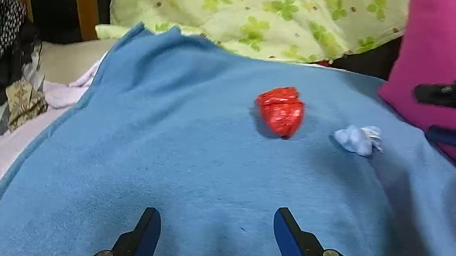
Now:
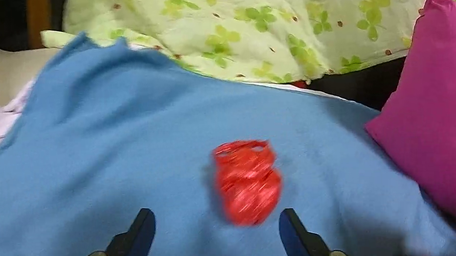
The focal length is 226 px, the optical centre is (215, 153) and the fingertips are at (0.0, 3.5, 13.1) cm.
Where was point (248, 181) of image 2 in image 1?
[282, 103]
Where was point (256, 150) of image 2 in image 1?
[287, 90]
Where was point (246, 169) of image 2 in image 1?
[280, 97]
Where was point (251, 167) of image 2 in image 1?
[284, 96]
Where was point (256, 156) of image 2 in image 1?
[287, 91]
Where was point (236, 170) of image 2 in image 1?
[272, 98]
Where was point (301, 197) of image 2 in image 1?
[322, 125]
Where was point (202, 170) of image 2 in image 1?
[249, 109]
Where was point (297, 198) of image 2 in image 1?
[319, 126]
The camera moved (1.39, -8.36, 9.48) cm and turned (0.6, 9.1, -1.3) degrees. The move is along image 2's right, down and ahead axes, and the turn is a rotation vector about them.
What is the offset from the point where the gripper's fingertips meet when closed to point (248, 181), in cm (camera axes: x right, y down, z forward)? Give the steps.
Same point in image 1: (282, 103)
Lens distortion: small
Corrected for the turn = (282, 103) rotated by (-0.6, -9.1, 1.3) degrees = (245, 108)
Disparity in y = 108 - 181 = -73 px
Pixels from centre = 108 - 153 = -45 px
Depth = (focal length * move down - pixels from centre * move ahead) / disparity = (226 * (-8.36) - (-45) * 9.48) / (-73) = (-1889.36 - (-426.6)) / (-73) = -1462.76 / (-73) = 20.0 cm
Right of the camera = (x - centre x) * depth / focal length = (248 - 215) * 20.0 / 226 = 2.9 cm
Down from the camera = (y - centre y) * depth / focal length = (181 - 153) * 20.0 / 226 = 2.5 cm
Offset = (right, down, depth) - fingertips = (2.9, 2.5, 20.0) - (0.0, 3.5, 13.1) = (2.9, -1.0, 6.9) cm
Is that point where the fingertips would close? no
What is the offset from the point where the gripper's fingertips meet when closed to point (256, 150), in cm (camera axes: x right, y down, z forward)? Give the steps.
Same point in image 1: (287, 90)
Lens distortion: too large to triangulate
Depth ~ 23.8 cm
Right of the camera = (x - centre x) * depth / focal length = (256 - 215) * 23.8 / 226 = 4.3 cm
Down from the camera = (y - centre y) * depth / focal length = (150 - 153) * 23.8 / 226 = -0.3 cm
Offset = (right, down, depth) - fingertips = (4.3, -0.3, 23.8) - (0.0, 3.5, 13.1) = (4.3, -3.8, 10.7) cm
Is that point where the fingertips would close? no
